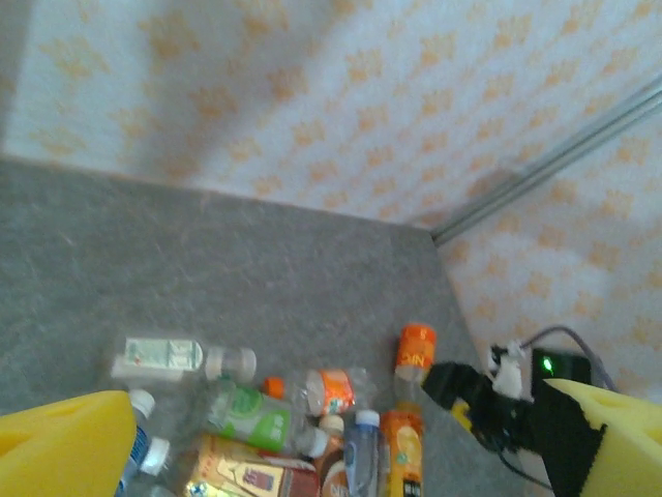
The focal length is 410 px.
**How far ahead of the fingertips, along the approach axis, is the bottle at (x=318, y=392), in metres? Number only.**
0.311

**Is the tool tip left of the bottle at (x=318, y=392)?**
nope

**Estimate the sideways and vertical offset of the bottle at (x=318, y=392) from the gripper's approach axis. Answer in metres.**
left by 0.016, down by 0.312

